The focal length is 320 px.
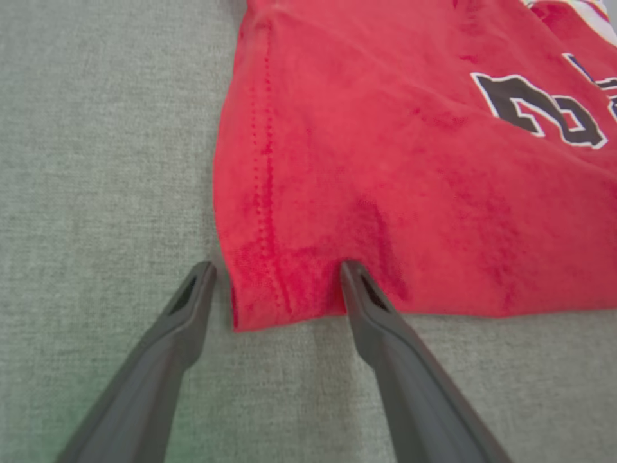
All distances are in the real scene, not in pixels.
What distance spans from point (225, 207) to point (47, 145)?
6.7cm

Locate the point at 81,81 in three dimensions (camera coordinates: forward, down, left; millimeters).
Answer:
(111, -59, 89)

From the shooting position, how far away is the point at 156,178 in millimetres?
98

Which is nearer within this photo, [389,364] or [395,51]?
[389,364]

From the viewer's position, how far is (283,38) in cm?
13.1

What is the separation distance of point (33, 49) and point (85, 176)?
0.255ft

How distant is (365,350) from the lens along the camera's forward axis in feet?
0.267

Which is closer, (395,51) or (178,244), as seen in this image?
(178,244)

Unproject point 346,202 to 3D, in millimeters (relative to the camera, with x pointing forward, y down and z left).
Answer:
(113, -10, -13)

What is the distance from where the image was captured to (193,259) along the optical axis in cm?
9.1

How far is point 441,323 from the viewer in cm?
11.6

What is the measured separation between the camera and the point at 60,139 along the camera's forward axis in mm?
97

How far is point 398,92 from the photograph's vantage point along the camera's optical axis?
13.8cm

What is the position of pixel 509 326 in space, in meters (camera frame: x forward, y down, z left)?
(0.123, 0.035, -0.073)

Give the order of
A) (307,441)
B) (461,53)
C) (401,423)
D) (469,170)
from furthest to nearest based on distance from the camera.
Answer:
(461,53) > (469,170) > (307,441) > (401,423)

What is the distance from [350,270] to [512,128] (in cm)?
10.7

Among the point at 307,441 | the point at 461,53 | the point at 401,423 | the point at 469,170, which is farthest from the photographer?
the point at 461,53

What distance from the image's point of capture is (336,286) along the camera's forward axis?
0.103 m

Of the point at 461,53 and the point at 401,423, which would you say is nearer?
the point at 401,423

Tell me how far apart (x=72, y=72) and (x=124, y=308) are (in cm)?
10.1

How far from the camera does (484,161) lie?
0.134 metres

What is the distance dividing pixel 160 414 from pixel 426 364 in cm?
5.5

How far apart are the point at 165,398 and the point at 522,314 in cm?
12.3
